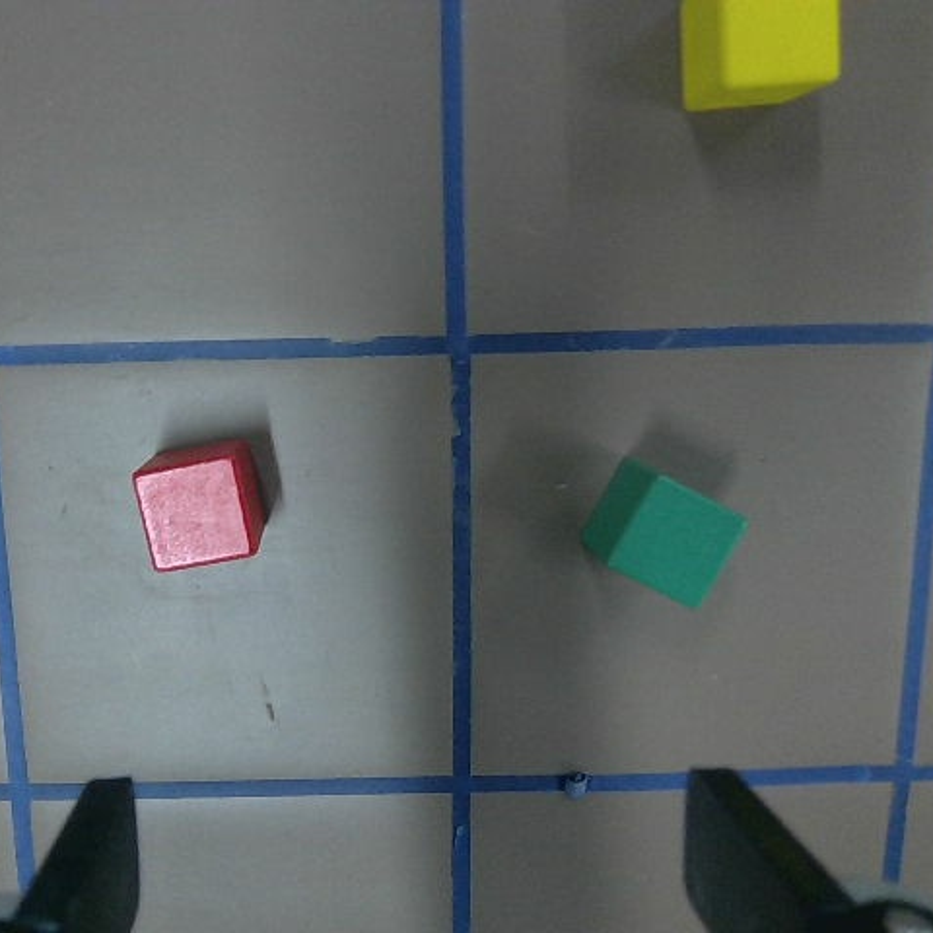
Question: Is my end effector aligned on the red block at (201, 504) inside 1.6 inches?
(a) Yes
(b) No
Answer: b

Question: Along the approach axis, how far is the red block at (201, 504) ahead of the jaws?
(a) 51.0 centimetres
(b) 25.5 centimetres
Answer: b

